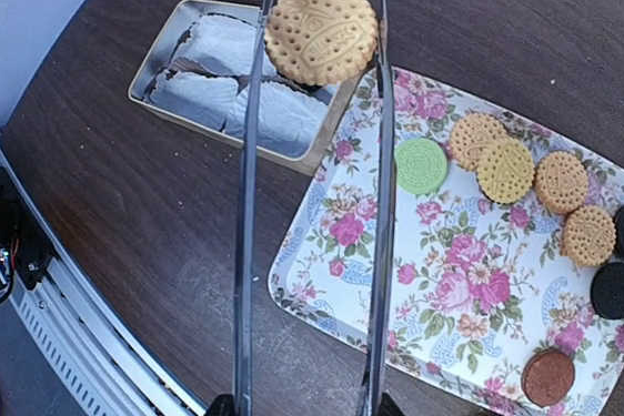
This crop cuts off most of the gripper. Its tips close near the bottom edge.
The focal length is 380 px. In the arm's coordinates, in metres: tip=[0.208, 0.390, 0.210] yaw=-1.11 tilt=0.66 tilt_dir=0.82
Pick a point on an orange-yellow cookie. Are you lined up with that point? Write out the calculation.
Orange-yellow cookie: at (322, 28)
Spot straight below the gripper: (370, 328)
Offset right in the picture ≈ 0.004 m
Offset up in the picture ≈ 0.134 m
Picture right, in the arm's axes = (cos(yaw), sin(yaw)) = (cos(-1.11), sin(-1.11)) = (0.445, -0.896)
Picture up, in the arm's axes = (-sin(yaw), cos(yaw)) = (0.896, 0.445)
Move = offset right × picture right + offset up × picture up = 0.004 × (0.445, -0.896) + 0.134 × (0.896, 0.445) = (0.122, 0.056) m
New position = tip + move = (0.208, 0.390) + (0.122, 0.056) = (0.330, 0.446) m
Distance to move = √(0.122² + 0.056²) = 0.134 m
Lined up (within 0.02 m)? 0.134 ≥ 0.02, so no
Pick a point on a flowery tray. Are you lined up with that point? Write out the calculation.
Flowery tray: at (487, 294)
Spot straight below the gripper: (370, 328)
Offset right in the picture ≈ 0.091 m
Offset up in the picture ≈ 0.021 m
Picture right, in the arm's axes = (cos(yaw), sin(yaw)) = (cos(-1.11), sin(-1.11)) = (0.445, -0.896)
Picture up, in the arm's axes = (-sin(yaw), cos(yaw)) = (0.896, 0.445)
Move = offset right × picture right + offset up × picture up = 0.091 × (0.445, -0.896) + 0.021 × (0.896, 0.445) = (0.059, -0.072) m
New position = tip + move = (0.208, 0.390) + (0.059, -0.072) = (0.267, 0.318) m
Distance to move = √(0.059² + (-0.072)²) = 0.093 m
Lined up (within 0.02 m)? 0.093 ≥ 0.02, so no
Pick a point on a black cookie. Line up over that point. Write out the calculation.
Black cookie: at (616, 283)
Spot straight below the gripper: (370, 328)
Offset right in the picture ≈ 0.201 m
Offset up in the picture ≈ 0.018 m
Picture right, in the arm's axes = (cos(yaw), sin(yaw)) = (cos(-1.11), sin(-1.11)) = (0.445, -0.896)
Picture up, in the arm's axes = (-sin(yaw), cos(yaw)) = (0.896, 0.445)
Move = offset right × picture right + offset up × picture up = 0.201 × (0.445, -0.896) + 0.018 × (0.896, 0.445) = (0.106, -0.172) m
New position = tip + move = (0.208, 0.390) + (0.106, -0.172) = (0.314, 0.218) m
Distance to move = √(0.106² + (-0.172)²) = 0.202 m
Lined up already (within 0.02 m)? 0.202 ≥ 0.02, so no
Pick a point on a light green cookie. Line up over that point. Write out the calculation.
Light green cookie: at (421, 161)
Spot straight below the gripper: (370, 328)
Offset right in the picture ≈ 0.045 m
Offset up in the picture ≈ 0.125 m
Picture right, in the arm's axes = (cos(yaw), sin(yaw)) = (cos(-1.11), sin(-1.11)) = (0.445, -0.896)
Picture up, in the arm's axes = (-sin(yaw), cos(yaw)) = (0.896, 0.445)
Move = offset right × picture right + offset up × picture up = 0.045 × (0.445, -0.896) + 0.125 × (0.896, 0.445) = (0.132, 0.015) m
New position = tip + move = (0.208, 0.390) + (0.132, 0.015) = (0.340, 0.405) m
Distance to move = √(0.132² + 0.015²) = 0.133 m
Lined up already (within 0.02 m)? 0.133 ≥ 0.02, so no
